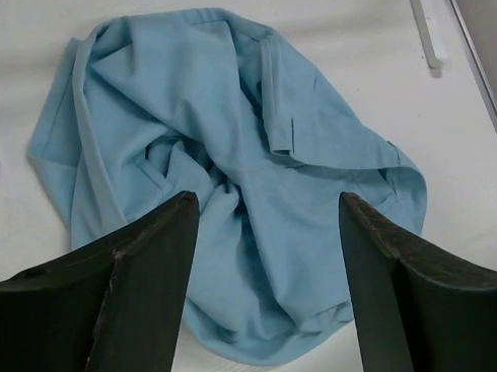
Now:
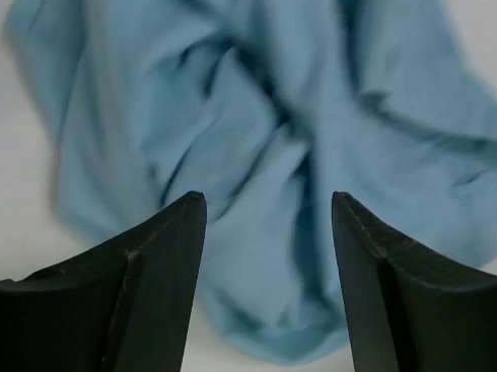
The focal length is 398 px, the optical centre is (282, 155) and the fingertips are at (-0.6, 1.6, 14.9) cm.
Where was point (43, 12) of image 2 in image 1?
[51, 141]
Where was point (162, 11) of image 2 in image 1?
[128, 125]
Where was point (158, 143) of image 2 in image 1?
[135, 208]
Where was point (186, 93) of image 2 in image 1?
[150, 175]
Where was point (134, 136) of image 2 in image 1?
[119, 206]
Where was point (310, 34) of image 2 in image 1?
[227, 122]
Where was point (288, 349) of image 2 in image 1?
[257, 352]
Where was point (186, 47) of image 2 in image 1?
[147, 144]
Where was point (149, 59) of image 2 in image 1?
[123, 156]
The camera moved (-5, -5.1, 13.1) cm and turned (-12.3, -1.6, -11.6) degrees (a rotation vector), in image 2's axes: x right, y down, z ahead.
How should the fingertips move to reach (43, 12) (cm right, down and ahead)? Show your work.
Match in image 1: (51, 141)
Lens distortion: small
Corrected for the turn = (51, 141) rotated by (12.3, 1.6, 11.6) degrees = (72, 8)
Disparity in x = 72 − 43 = 29 px
Pixels from centre = 72 − 282 = -210 px
Depth = (focal length × move right − pixels from centre × move ahead) / disparity = (398 × (-5) − (-210) × 13.1) / 29 = (-1990 − (-2751)) / 29 = 761 / 29 = 26.2 cm
Right of the camera ≈ -16.0 cm
Down from the camera ≈ -9.6 cm
From the fingertips = (right, down, depth) − fingertips = (-16.0, -9.6, 26.2) − (-0.6, 1.6, 14.9) = (-15.4, -11.2, 11.3) cm
Would the fingertips close on that exact spot? no
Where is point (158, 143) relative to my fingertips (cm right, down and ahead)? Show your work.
Match in image 1: (135, 208)
Lens distortion: small
Corrected for the turn = (135, 208) rotated by (12.3, 1.6, 11.6) degrees = (148, 93)
Disparity in y = 93 − 143 = -50 px
Pixels from centre = 93 − 155 = -62 px
Depth = (focal length × move down − pixels from centre × move ahead) / disparity = (398 × (-5.1) − (-62) × 13.1) / (-50) = (-2029.8 − (-812.2)) / (-50) = -1217.6 / (-50) = 24.4 cm
Right of the camera = (x − centre x) × depth / focal length = (158 − 282) × 24.4 / 398 = -7.6 cm
Down from the camera = (y − centre y) × depth / focal length = (143 − 155) × 24.4 / 398 = -0.7 cm
From the fingertips = (right, down, depth) − fingertips = (-7.6, -0.7, 24.4) − (-0.6, 1.6, 14.9) = (-7.0, -2.3, 9.5) cm
Would the fingertips close on that exact spot? no
